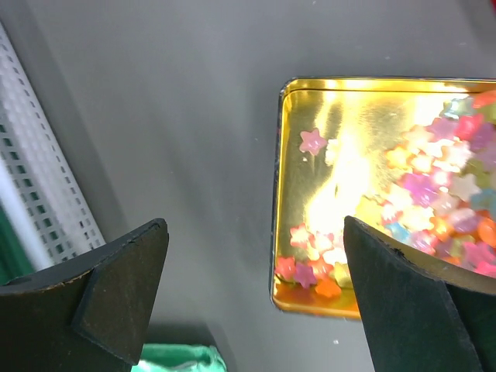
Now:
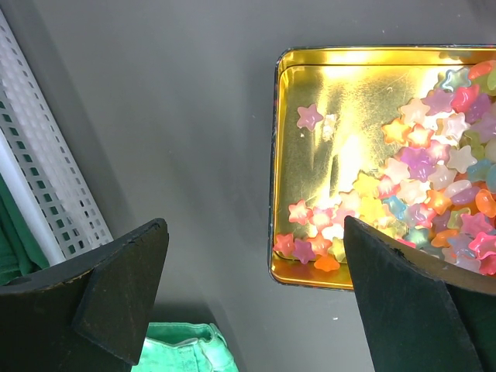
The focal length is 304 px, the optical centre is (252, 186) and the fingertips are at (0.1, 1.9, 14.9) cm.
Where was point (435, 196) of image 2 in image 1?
[438, 223]
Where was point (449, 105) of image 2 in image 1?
[452, 133]
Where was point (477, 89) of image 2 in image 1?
[481, 118]
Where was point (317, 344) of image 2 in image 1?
[317, 367]
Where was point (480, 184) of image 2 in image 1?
[483, 212]
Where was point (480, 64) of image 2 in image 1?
[484, 94]
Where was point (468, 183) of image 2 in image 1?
[470, 211]
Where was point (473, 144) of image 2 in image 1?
[476, 172]
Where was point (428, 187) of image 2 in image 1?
[432, 214]
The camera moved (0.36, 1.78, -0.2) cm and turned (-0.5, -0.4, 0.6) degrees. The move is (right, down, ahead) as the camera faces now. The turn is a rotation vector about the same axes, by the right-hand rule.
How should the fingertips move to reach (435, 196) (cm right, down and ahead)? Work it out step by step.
Same point in image 1: (438, 223)
Lens distortion: small
With the camera's turn undone = (438, 223) rotated by (0.5, 0.4, -0.6) degrees = (441, 218)
Disparity in y = 218 - 196 = 22 px
Pixels from centre = 218 - 186 = 32 px
Depth = (focal length * move down - pixels from centre * move ahead) / disparity = (304 * 1.78 - 32 * (-0.2)) / 22 = (541.12 - (-6.4)) / 22 = 547.52 / 22 = 24.9 cm
Right of the camera ≈ 15.3 cm
Down from the camera ≈ 0.8 cm
Offset = (right, down, depth) - fingertips = (15.3, 0.8, 24.9) - (0.1, 1.9, 14.9) = (15.2, -1.1, 10.0) cm
Between the fingers? no
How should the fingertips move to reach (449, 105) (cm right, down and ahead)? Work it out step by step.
Same point in image 1: (452, 133)
Lens distortion: small
With the camera's turn undone = (452, 133) rotated by (0.5, 0.4, -0.6) degrees = (455, 128)
Disparity in y = 128 - 105 = 23 px
Pixels from centre = 128 - 186 = -58 px
Depth = (focal length * move down - pixels from centre * move ahead) / disparity = (304 * 1.78 - (-58) * (-0.2)) / 23 = (541.12 - 11.6) / 23 = 529.52 / 23 = 23.0 cm
Right of the camera ≈ 15.2 cm
Down from the camera ≈ -6.2 cm
Offset = (right, down, depth) - fingertips = (15.2, -6.2, 23.0) - (0.1, 1.9, 14.9) = (15.1, -8.1, 8.1) cm
Between the fingers? no
